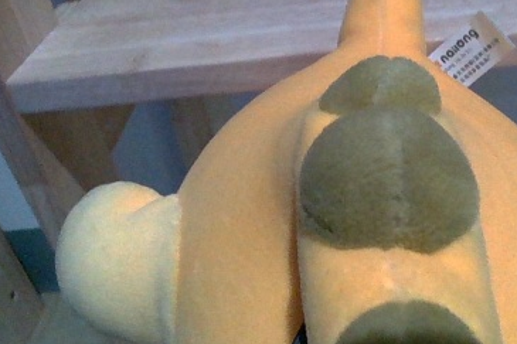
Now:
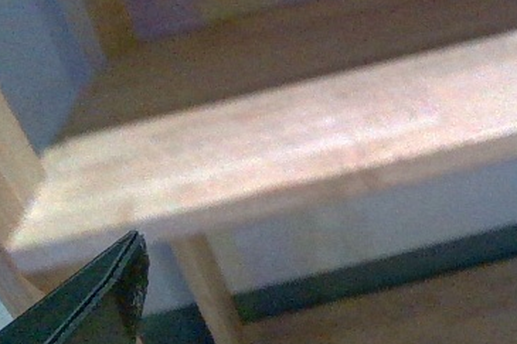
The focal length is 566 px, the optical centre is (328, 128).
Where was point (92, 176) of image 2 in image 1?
[107, 27]
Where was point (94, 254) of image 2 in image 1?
[98, 104]
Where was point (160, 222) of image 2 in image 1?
[176, 75]
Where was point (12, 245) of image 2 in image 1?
[12, 78]
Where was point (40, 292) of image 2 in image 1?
[38, 139]
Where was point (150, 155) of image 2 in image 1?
[172, 14]
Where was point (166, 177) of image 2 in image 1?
[187, 35]
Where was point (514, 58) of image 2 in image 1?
out of view
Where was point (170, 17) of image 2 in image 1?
out of view
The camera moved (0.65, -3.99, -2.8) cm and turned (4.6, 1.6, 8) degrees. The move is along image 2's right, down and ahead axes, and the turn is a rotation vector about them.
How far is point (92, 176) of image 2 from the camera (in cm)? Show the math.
Same point in image 1: (107, 27)
Lens distortion: small
Corrected for the turn = (107, 27) rotated by (-4.6, -1.6, -8) degrees = (82, 105)
Disparity in y = 105 - 176 = -71 px
Pixels from centre = 105 - 128 = -23 px
Depth = (focal length · move down - pixels from centre · move ahead) / disparity = (566 · (-3.99) - (-23) · (-2.8)) / (-71) = (-2258.34 - 64.4) / (-71) = -2322.74 / (-71) = 32.7 cm
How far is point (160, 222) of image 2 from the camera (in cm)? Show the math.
Same point in image 1: (176, 75)
Lens distortion: small
Corrected for the turn = (176, 75) rotated by (-4.6, -1.6, -8) degrees = (157, 143)
Disparity in y = 143 - 222 = -79 px
Pixels from centre = 143 - 128 = 15 px
Depth = (focal length · move down - pixels from centre · move ahead) / disparity = (566 · (-3.99) - 15 · (-2.8)) / (-79) = (-2258.34 - (-42)) / (-79) = -2216.34 / (-79) = 28.1 cm
